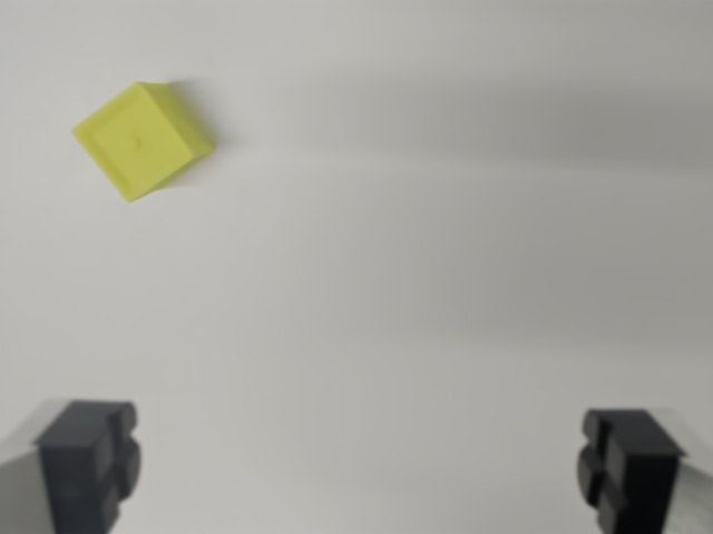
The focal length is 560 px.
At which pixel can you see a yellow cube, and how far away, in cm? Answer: (139, 139), 35.3 cm
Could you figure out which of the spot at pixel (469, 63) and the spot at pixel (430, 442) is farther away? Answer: The spot at pixel (430, 442)
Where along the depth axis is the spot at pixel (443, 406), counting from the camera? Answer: 45.6 cm
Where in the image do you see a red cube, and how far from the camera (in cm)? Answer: Red cube not found
